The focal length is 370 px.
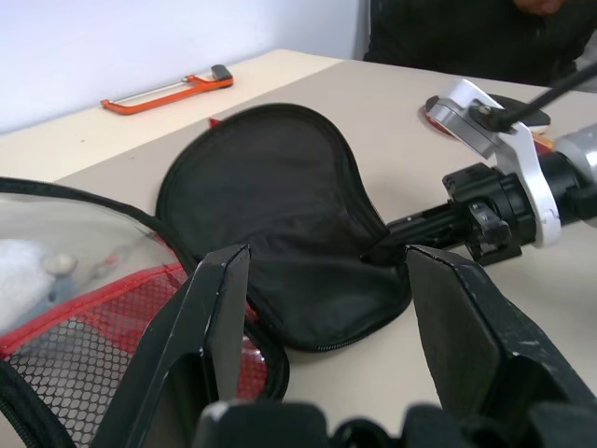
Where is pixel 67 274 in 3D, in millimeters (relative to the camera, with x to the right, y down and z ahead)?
(-154, 33, 245)

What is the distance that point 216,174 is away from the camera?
34.9 centimetres

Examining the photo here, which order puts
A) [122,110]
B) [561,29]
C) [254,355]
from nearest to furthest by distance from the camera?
[254,355], [122,110], [561,29]

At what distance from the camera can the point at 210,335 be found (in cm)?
6.3

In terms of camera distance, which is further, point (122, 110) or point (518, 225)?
point (122, 110)

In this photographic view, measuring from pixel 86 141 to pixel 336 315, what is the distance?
43.2cm

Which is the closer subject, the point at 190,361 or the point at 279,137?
the point at 190,361

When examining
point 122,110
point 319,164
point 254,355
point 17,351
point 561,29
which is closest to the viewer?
point 17,351

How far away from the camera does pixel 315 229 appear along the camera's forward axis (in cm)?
29.4

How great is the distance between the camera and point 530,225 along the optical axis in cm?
21.8

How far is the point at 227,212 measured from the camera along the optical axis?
328 mm

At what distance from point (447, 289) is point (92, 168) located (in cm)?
44.4

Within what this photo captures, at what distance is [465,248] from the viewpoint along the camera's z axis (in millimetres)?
279

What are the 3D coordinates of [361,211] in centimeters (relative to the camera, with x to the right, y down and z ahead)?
(5.1, -1.1, 29.7)

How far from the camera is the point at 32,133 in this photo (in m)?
0.519

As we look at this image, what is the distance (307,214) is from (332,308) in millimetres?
89

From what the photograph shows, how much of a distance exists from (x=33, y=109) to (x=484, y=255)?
62.0 centimetres

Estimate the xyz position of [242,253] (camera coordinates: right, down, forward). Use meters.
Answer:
(-0.014, 0.007, 0.093)

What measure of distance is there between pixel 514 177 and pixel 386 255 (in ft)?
0.311

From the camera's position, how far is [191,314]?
2.64 inches

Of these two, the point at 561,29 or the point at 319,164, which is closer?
the point at 319,164

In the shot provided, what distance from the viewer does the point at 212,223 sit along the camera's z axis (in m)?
0.322

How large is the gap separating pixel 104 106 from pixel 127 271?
1.386 ft
